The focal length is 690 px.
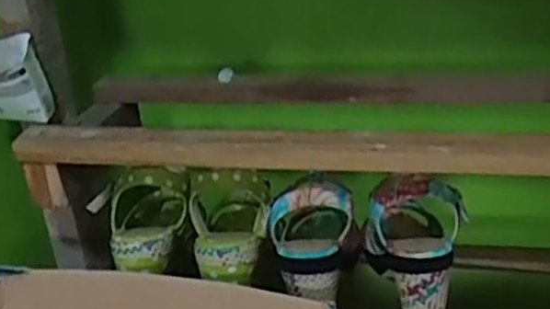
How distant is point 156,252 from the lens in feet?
2.210

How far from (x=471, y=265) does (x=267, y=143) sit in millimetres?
317

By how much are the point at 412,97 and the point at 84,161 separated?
0.330m

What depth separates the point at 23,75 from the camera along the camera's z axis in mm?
651

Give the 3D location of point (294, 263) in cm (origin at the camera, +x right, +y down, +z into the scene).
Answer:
(1.8, 9.7, 61.9)

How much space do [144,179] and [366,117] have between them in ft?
0.832

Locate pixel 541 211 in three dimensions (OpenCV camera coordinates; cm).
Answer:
(33.1, 7.0, 85.6)

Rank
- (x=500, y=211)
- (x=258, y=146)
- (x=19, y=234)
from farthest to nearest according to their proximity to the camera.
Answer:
(x=500, y=211) > (x=19, y=234) > (x=258, y=146)

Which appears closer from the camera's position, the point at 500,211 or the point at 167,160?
the point at 167,160

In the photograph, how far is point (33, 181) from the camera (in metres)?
0.663

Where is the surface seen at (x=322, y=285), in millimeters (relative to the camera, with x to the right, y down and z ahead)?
(43, 118, 624)

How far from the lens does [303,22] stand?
3.359 ft

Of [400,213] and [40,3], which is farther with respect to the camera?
[400,213]

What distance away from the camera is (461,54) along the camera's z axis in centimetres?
80.2

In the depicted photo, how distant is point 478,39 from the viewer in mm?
768

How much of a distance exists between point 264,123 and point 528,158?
0.384 metres

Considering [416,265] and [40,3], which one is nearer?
[416,265]

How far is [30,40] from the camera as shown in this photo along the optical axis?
0.673 m

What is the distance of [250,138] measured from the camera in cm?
60.4

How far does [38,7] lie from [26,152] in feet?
0.474

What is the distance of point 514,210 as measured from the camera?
2.839ft

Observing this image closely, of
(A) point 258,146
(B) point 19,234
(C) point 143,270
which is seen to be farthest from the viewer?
(B) point 19,234

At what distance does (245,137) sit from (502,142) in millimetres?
218
